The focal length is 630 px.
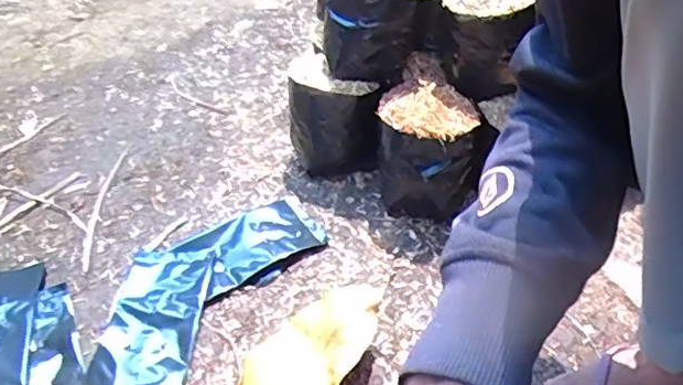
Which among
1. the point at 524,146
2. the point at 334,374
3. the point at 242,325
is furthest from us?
the point at 242,325

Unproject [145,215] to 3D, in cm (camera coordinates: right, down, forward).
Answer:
(-19.5, 2.3, 64.2)

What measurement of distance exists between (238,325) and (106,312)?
0.117 meters

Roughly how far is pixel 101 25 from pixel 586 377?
0.774m

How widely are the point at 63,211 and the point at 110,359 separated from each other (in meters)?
0.199

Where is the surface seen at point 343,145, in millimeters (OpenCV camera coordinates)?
(2, -49, 649)

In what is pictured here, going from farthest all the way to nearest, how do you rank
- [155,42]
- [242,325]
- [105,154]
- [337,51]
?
[155,42], [105,154], [337,51], [242,325]

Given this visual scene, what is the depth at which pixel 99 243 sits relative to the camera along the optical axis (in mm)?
609

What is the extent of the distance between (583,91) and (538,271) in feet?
0.331

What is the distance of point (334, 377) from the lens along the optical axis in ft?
1.602

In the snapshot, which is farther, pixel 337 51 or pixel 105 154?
pixel 105 154

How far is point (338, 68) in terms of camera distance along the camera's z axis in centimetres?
61.9

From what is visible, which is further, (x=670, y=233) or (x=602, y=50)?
(x=602, y=50)

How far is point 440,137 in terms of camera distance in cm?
55.7

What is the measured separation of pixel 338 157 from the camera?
65.9 centimetres

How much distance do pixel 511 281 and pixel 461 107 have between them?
0.297 m

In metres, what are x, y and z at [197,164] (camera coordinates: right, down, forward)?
(-0.156, -0.030, 0.696)

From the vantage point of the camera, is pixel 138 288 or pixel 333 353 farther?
pixel 138 288

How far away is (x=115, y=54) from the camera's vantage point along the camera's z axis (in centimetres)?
84.5

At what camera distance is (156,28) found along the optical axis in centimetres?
90.1

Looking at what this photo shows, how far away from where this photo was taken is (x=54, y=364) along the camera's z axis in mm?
500

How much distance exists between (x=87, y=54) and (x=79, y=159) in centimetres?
21.1

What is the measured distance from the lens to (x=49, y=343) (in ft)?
1.688
